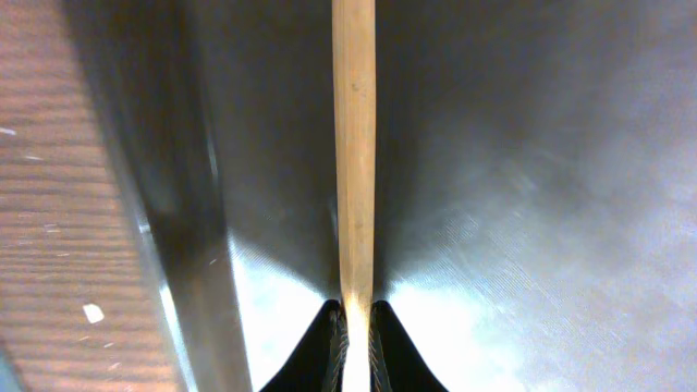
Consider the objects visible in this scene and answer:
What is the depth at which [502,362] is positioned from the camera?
111mm

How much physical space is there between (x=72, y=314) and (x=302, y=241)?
0.077 metres

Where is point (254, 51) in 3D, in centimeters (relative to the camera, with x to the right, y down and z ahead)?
(-1.9, -2.9, 7.0)

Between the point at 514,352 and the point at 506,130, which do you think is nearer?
the point at 506,130

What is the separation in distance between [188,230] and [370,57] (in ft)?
0.200

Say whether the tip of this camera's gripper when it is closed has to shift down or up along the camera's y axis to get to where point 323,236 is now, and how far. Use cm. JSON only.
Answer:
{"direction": "up", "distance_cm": 2.4}

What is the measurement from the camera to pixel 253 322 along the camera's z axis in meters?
0.103

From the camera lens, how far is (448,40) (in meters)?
0.070

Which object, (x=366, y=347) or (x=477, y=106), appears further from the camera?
(x=366, y=347)

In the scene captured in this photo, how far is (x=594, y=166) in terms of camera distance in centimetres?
8.1

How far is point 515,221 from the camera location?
0.088 metres

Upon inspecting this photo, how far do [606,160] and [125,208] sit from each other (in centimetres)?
11.6

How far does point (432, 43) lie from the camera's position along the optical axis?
7.0 cm

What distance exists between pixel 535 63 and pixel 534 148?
1.9 cm

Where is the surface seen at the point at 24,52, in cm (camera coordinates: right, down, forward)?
(-6.8, -3.0, 7.3)

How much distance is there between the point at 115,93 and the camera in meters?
0.074

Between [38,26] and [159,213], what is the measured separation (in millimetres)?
45

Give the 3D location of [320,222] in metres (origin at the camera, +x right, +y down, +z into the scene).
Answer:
(-0.008, 0.006, 0.087)

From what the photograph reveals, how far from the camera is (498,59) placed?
0.071m

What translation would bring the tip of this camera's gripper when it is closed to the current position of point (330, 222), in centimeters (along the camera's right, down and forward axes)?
(-0.4, -2.7, -0.8)

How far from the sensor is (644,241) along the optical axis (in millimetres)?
90

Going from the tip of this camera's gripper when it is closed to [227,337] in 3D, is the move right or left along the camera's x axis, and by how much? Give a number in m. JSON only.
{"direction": "left", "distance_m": 0.037}

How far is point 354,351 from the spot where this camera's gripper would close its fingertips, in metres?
0.017

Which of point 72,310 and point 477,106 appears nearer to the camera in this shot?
point 477,106

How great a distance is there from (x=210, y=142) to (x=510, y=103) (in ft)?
0.215
